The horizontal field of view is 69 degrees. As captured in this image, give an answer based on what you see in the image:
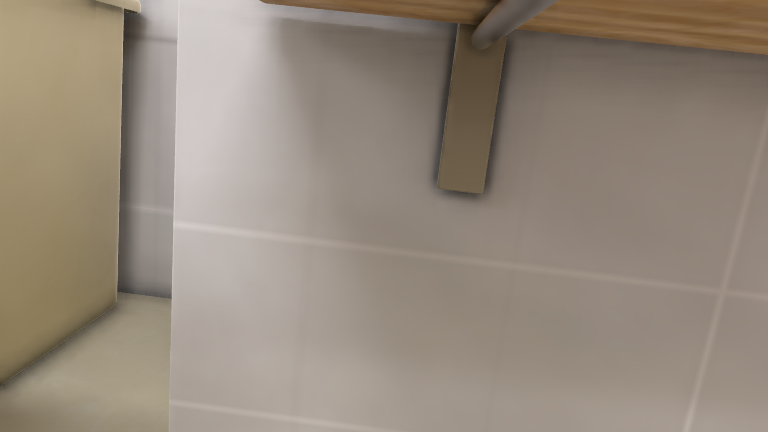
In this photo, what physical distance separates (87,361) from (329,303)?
0.570 m

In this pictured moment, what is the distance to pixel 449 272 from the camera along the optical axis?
16.16 inches

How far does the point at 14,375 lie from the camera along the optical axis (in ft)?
2.462

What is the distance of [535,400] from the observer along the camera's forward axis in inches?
16.87

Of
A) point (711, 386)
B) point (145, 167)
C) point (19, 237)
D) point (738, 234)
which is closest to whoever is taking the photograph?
point (738, 234)

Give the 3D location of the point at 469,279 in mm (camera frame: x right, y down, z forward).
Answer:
(63, 47, 411)

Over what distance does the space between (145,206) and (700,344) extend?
3.027ft

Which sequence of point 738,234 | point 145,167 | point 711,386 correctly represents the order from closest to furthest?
point 738,234 < point 711,386 < point 145,167

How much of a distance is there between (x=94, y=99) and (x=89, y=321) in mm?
361

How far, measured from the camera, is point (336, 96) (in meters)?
0.388

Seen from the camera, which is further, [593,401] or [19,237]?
[19,237]

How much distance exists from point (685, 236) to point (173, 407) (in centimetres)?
41.3

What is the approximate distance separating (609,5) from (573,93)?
5.59 inches

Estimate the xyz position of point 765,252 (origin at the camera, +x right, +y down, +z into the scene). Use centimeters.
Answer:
(26.8, 2.6, 39.1)

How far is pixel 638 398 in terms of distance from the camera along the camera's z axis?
0.422 meters

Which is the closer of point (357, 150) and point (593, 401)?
point (357, 150)

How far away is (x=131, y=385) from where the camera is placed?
2.506 feet

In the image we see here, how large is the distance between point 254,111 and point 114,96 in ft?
2.044

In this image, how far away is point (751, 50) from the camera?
1.092 ft

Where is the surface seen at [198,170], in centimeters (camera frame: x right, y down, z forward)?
(-13.5, -3.3, 40.6)

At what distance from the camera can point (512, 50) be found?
373 millimetres

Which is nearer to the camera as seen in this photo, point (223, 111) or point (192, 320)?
point (223, 111)

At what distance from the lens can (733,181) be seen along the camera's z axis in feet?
1.254
